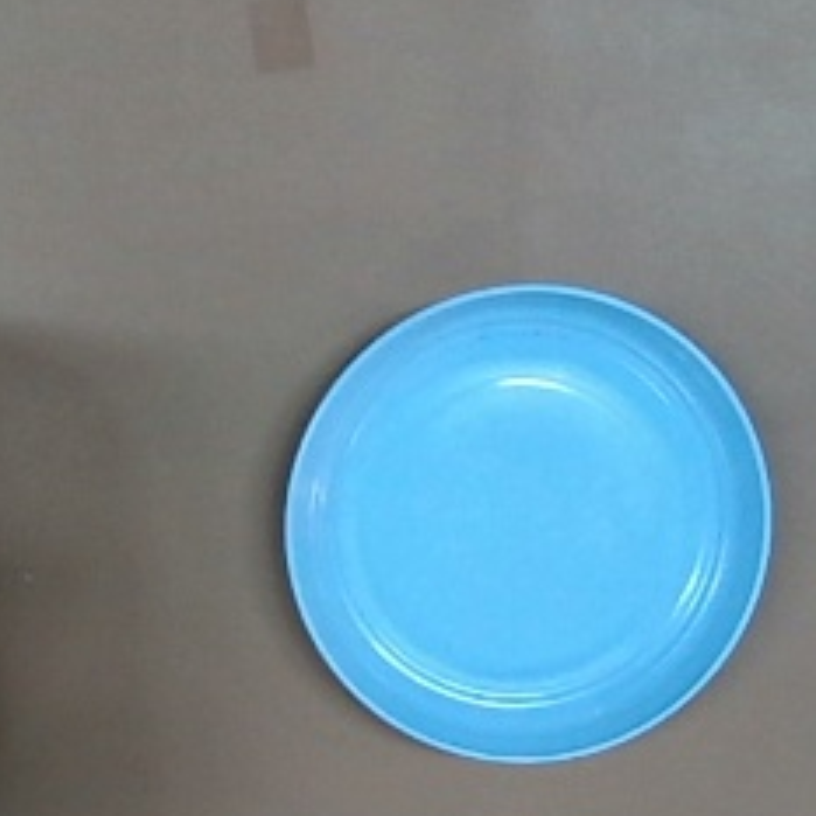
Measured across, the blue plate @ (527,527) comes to 7.8 inches.
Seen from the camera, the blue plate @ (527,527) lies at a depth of 22.5 inches.
